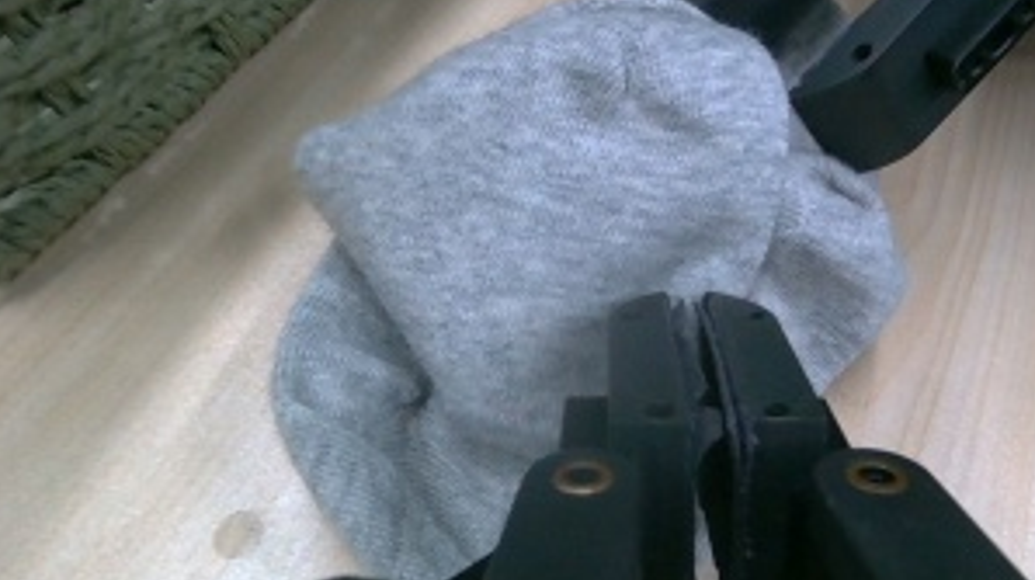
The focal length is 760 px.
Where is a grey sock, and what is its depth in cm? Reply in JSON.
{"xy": [574, 220], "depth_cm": 9.3}
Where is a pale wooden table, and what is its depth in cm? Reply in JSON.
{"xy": [102, 415], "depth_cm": 10.7}
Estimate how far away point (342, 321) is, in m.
0.099
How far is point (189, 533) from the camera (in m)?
0.102
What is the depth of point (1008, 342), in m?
0.149
